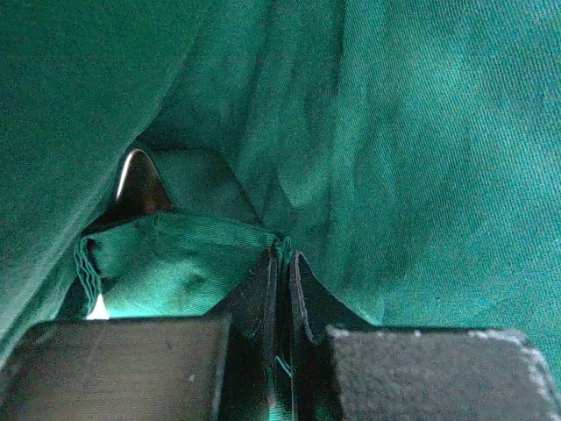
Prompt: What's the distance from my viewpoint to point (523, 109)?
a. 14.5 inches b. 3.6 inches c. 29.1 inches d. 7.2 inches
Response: b.

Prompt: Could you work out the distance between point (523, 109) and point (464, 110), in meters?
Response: 0.015 meters

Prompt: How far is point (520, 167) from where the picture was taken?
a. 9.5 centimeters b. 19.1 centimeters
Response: a.

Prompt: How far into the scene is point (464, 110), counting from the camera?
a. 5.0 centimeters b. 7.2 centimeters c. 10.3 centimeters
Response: c.

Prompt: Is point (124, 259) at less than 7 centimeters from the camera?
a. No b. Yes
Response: a.

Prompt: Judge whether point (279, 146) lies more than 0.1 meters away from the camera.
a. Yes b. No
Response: a.

